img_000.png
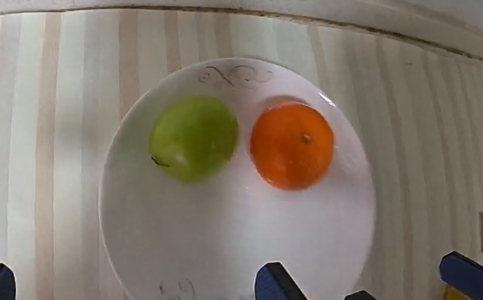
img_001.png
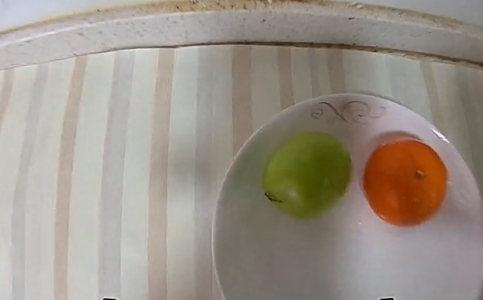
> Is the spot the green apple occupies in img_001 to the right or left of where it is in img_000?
Right
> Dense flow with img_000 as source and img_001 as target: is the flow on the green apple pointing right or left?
Right
